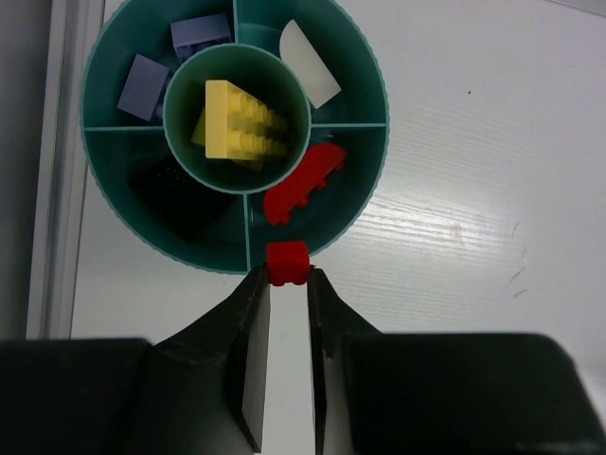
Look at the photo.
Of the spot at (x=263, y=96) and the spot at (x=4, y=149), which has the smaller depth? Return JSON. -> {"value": "spot at (x=263, y=96)"}
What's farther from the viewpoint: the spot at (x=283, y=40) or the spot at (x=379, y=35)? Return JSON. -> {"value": "spot at (x=379, y=35)"}
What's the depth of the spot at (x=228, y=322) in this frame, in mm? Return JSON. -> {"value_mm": 88}
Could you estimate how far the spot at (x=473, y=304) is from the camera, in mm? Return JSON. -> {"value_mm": 314}
